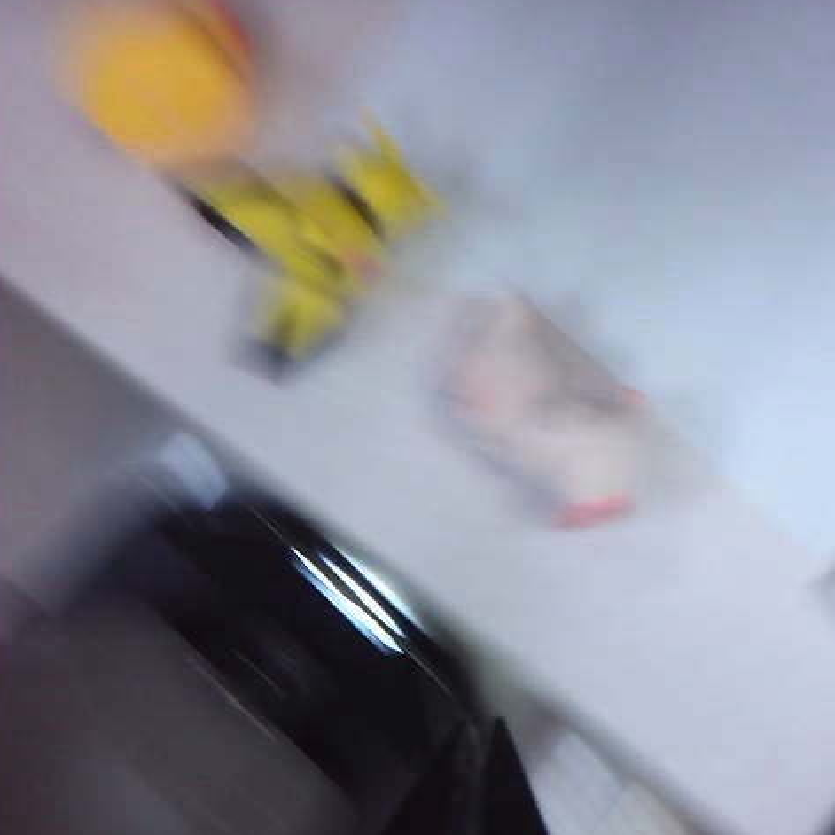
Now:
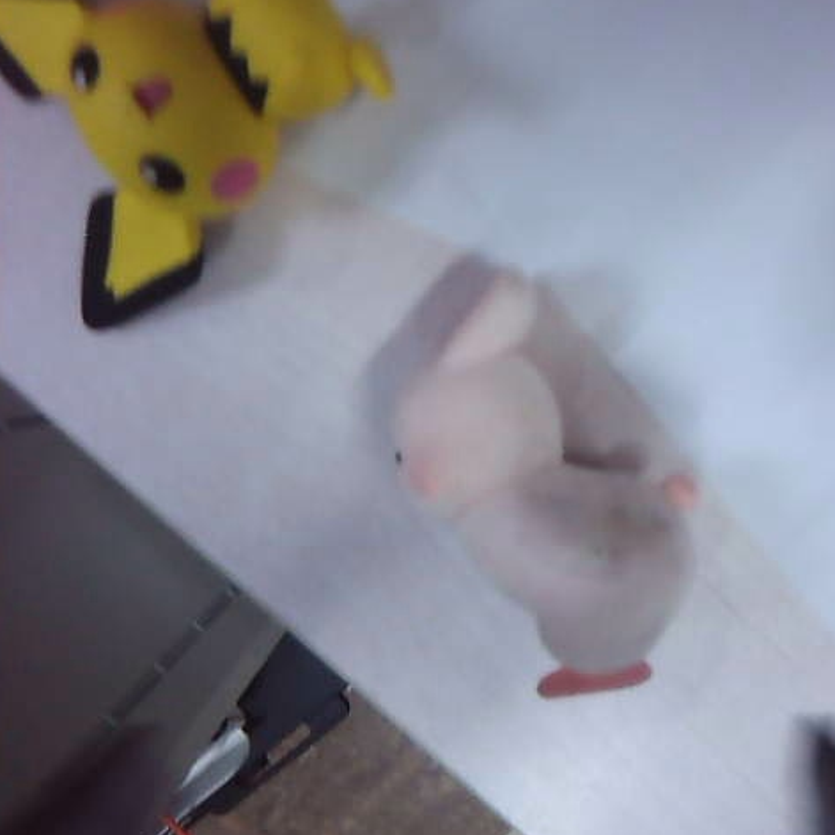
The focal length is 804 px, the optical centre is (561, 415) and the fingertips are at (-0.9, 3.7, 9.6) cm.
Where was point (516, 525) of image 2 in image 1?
[536, 421]
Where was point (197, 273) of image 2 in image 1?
[344, 336]
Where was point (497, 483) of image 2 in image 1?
[526, 399]
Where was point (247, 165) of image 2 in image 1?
[376, 262]
